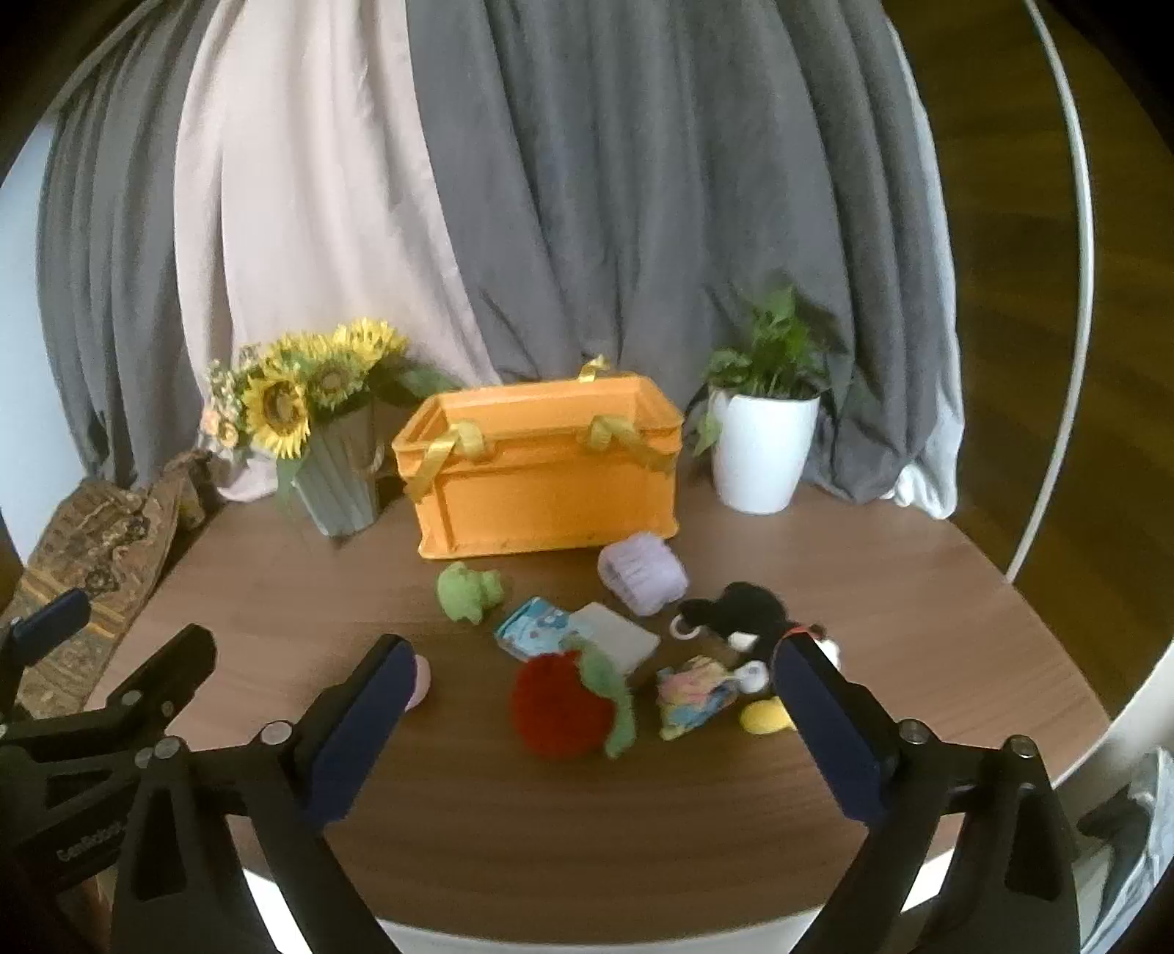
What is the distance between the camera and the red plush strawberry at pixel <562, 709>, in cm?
26.6

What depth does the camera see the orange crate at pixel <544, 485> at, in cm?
44.8

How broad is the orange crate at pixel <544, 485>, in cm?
27.4

